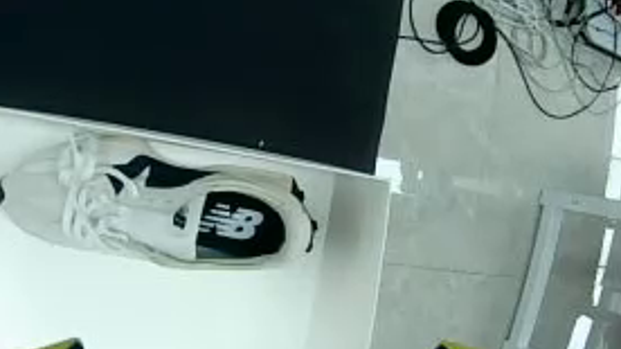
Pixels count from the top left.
open gripper how much for the shoe near [95, 192]?
approximately 8.4 cm
Camera distance of the shoe near [95, 192]?
approximately 38.3 cm
